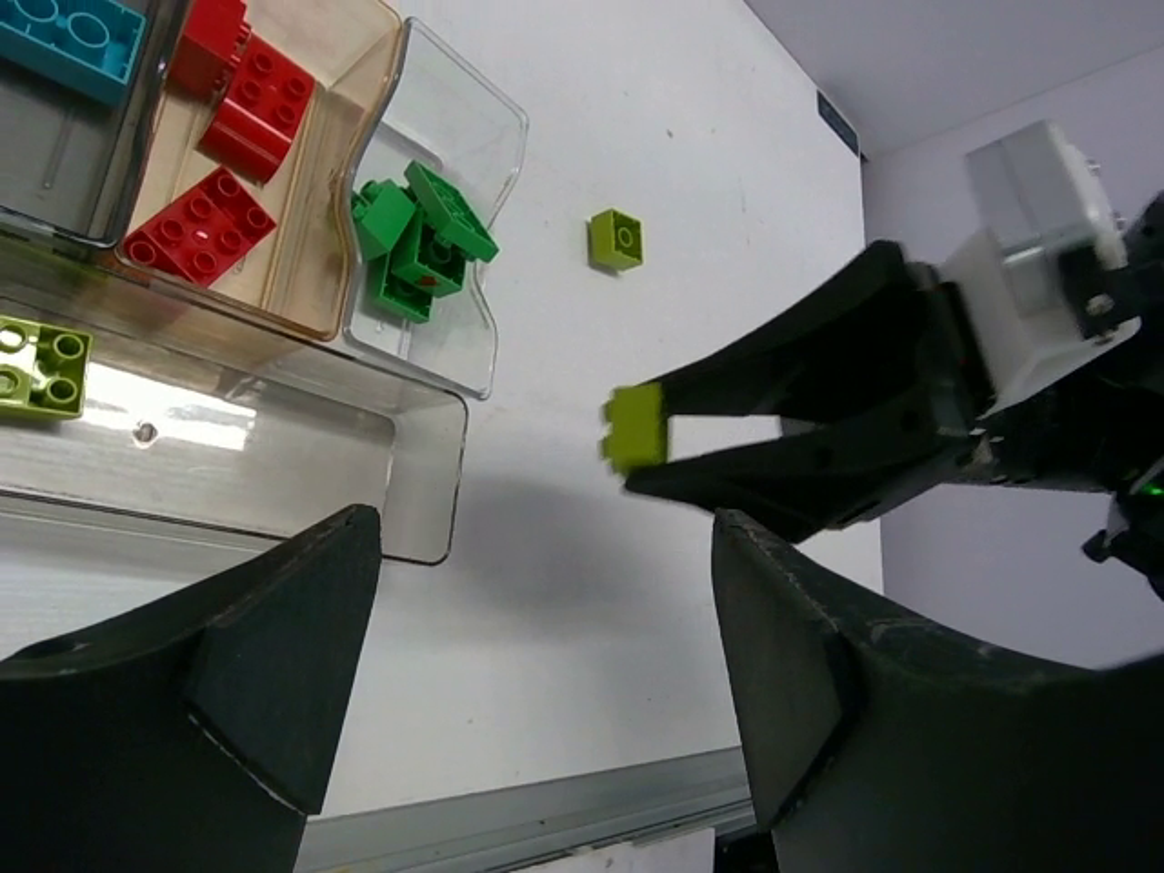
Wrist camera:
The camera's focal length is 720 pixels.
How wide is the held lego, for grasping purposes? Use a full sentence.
The held lego is approximately 2.4 cm in width.

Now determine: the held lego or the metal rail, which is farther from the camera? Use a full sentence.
Of the held lego and the metal rail, the camera is farther from the metal rail.

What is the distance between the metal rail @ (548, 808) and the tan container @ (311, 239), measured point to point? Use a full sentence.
Measured in 3D, the distance from the metal rail to the tan container is 33.2 cm.

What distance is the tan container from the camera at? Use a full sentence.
From the lens, the tan container is about 33.3 cm away.

